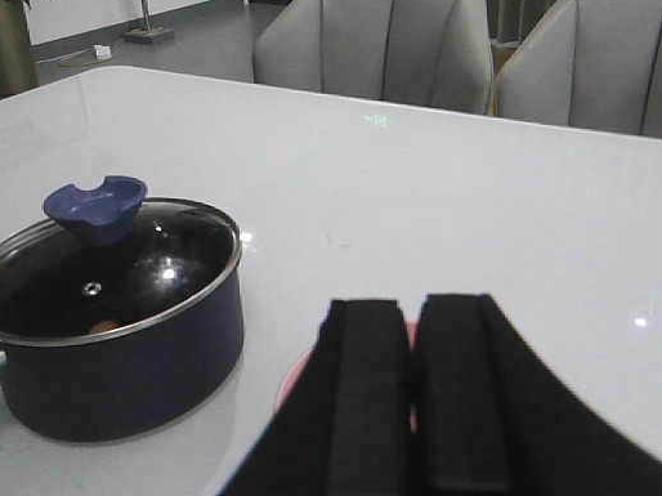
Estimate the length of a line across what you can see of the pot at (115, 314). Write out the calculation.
Physical span: about 16.6 cm
Edge pixels: (115, 177), (115, 438)
Apparent span = 438 - 177 = 261 px
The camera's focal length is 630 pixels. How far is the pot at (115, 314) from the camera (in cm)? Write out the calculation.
Distance from the camera = focal length * physical span / apparent span = 630 * 16.6 / 261 = 40.1 cm
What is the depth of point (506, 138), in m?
0.848
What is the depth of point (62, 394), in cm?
38.2
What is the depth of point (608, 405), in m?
0.431
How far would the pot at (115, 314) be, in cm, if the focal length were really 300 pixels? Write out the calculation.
Distance from the camera = focal length * physical span / apparent span = 300 * 16.6 / 261 = 19.1 cm
